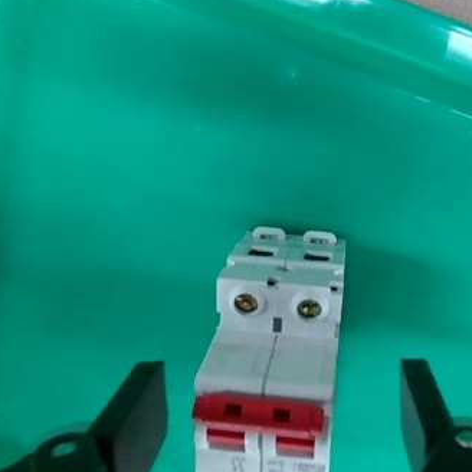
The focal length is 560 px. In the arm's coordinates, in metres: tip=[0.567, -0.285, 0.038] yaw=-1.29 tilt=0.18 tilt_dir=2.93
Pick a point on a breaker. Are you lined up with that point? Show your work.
Breaker: at (269, 405)
Going straight down, the gripper lands at: (281, 381)
Error right in the image ≈ 0.002 m
Error up in the image ≈ 0.014 m (measured in the arm's xy plane; from this camera angle, the point appears below the landing spot)
Image right, in the arm's axes = (cos(yaw), sin(yaw)) = (cos(-1.29), sin(-1.29)) = (0.277, -0.961)
Image up, in the arm's axes = (-sin(yaw), cos(yaw)) = (0.961, 0.277)
Move = error right × image right + error up × image up = 0.002 × (0.277, -0.961) + 0.014 × (0.961, 0.277) = (0.014, 0.002) m
Target = tip + move = (0.567, -0.285) + (0.014, 0.002) = (0.581, -0.283) m
Length of the move = √(0.014² + 0.002²) = 0.014 m
Lined up (within 0.02 m)? 0.014 < 0.02, so yes
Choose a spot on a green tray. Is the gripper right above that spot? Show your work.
Green tray: at (72, 120)
Going straight down, the gripper lands at: (281, 381)
Error right in the image ≈ -0.076 m
Error up in the image ≈ 0.071 m
Image right, in the arm's axes = (cos(yaw), sin(yaw)) = (cos(-1.29), sin(-1.29)) = (0.277, -0.961)
Image up, in the arm's axes = (-sin(yaw), cos(yaw)) = (0.961, 0.277)
Move = error right × image right + error up × image up = -0.076 × (0.277, -0.961) + 0.071 × (0.961, 0.277) = (0.047, 0.093) m
Target = tip + move = (0.567, -0.285) + (0.047, 0.093) = (0.614, -0.192) m
Length of the move = √(0.047² + 0.093²) = 0.104 m
Lined up (within 0.02 m)? 0.104 ≥ 0.02, so no
